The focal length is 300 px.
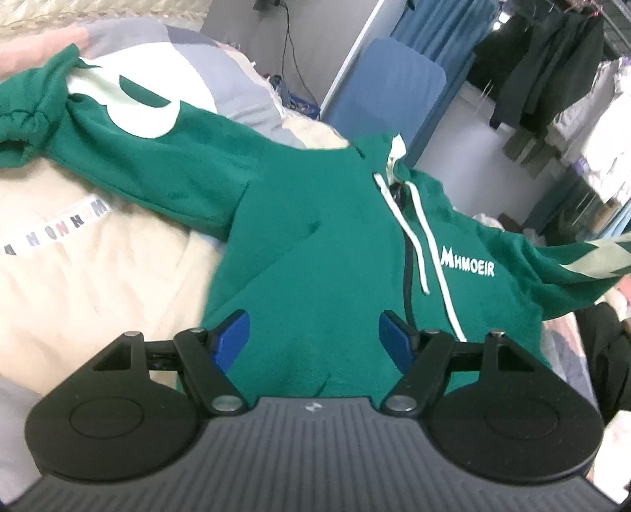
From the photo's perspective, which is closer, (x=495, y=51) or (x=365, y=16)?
(x=365, y=16)

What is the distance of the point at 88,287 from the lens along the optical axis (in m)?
0.201

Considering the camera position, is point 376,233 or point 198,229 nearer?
point 198,229

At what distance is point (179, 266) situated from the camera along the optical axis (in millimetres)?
269

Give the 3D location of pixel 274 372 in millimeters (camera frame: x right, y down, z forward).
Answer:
(-33, 95, 212)

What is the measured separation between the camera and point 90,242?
0.231 metres

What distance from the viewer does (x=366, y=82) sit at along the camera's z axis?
1231 mm

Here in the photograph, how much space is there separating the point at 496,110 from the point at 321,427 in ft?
5.135

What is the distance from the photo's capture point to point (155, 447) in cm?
4.1

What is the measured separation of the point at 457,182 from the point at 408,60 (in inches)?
57.25

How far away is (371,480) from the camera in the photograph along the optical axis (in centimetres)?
3.9

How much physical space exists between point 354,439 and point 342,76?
1.492 m

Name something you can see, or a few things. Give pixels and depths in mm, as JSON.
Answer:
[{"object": "blue panel", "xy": [390, 91], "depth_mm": 1228}, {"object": "bed", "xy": [98, 284], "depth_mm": 210}, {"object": "green hoodie", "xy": [315, 244], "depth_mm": 301}]

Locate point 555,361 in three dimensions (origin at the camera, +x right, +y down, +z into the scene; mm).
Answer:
(471, 223, 410)

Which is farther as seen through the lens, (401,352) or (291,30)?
(291,30)

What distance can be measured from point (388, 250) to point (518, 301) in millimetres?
291

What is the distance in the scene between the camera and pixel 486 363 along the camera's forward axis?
0.232 feet

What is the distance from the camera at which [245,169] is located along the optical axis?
1.240ft
